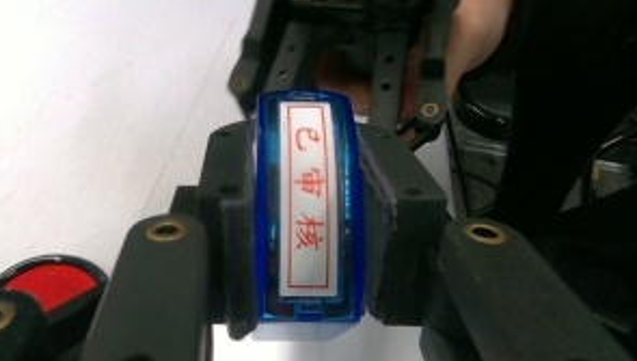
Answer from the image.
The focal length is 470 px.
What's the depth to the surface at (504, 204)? Close to 49.9 cm.
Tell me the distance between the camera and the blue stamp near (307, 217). Close to 9.9 cm.
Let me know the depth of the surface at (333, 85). I'd estimate 21.5 cm.
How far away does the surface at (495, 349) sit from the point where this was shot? Estimated at 6.2 cm.
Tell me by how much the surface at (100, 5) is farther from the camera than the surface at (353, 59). 24.8 cm behind.
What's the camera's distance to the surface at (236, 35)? 44.5 cm or so.
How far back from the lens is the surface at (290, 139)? It's 10.4 cm away.
